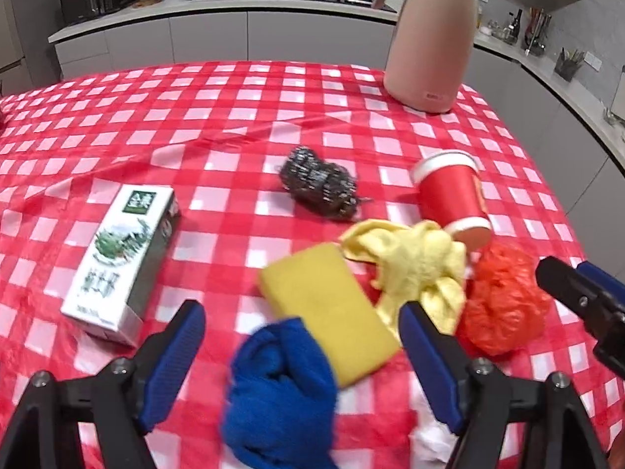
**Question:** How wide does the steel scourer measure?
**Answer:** Width-wise, the steel scourer comes in at 4.7 centimetres.

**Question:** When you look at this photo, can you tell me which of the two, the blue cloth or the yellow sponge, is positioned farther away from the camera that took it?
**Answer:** Depth comparison of the blue cloth and the yellow sponge: the farther is the yellow sponge.

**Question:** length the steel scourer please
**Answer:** The span of the steel scourer along its longest direction is 7.5 centimetres.

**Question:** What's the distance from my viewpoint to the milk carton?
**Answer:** The range from the camera to the milk carton is 18.6 centimetres.

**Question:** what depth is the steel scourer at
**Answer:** In camera coordinates, the steel scourer has a depth of 25.3 centimetres.

